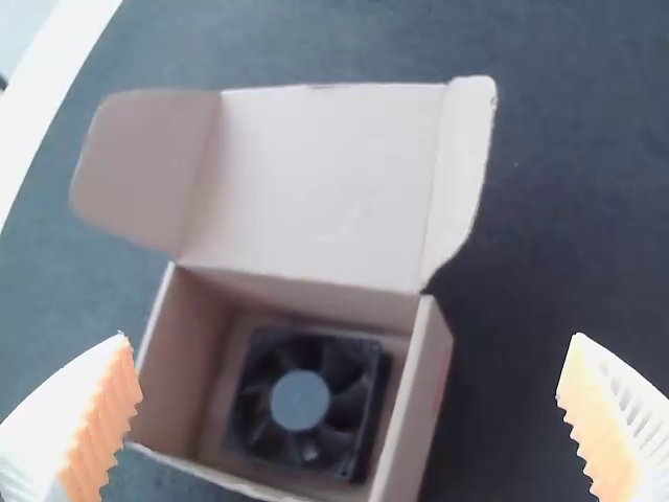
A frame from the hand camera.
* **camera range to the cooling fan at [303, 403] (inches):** 14
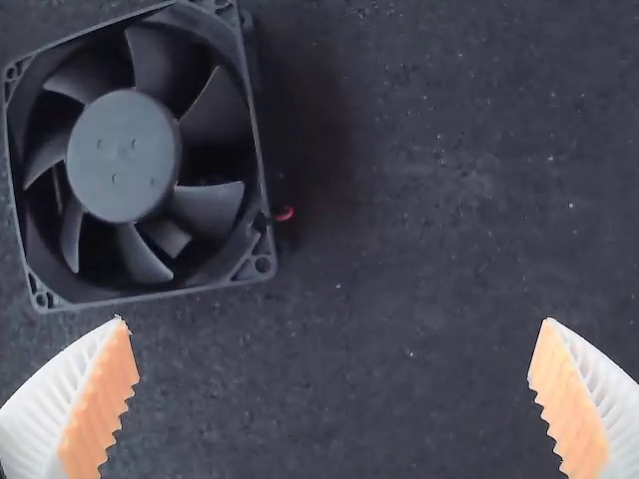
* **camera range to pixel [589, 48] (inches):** 7
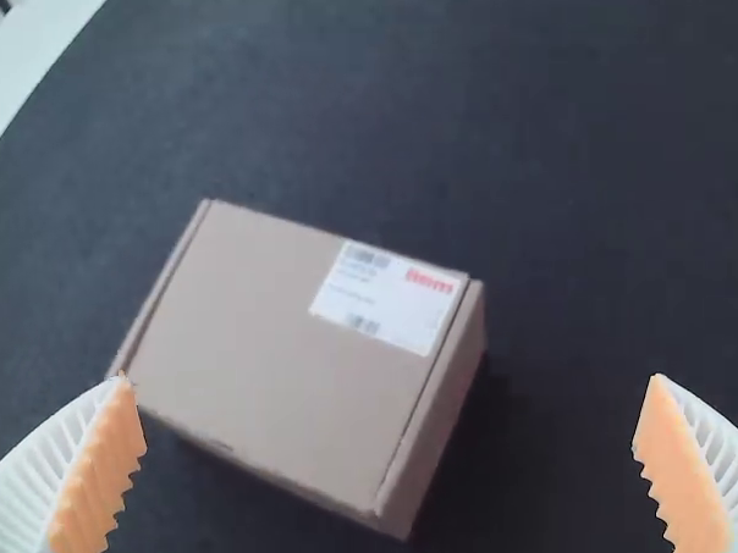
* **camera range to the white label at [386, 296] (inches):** 13
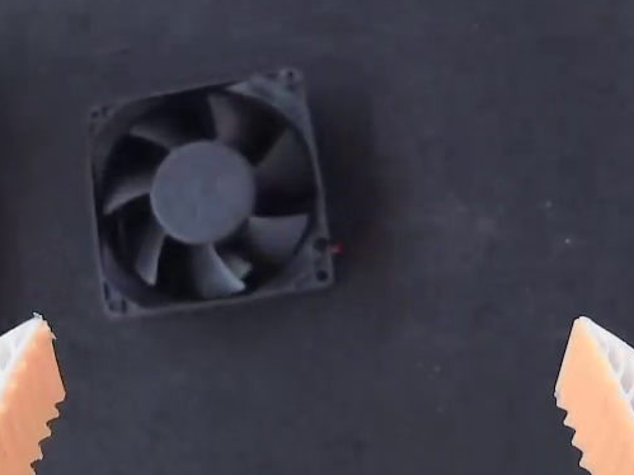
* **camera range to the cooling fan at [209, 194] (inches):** 11
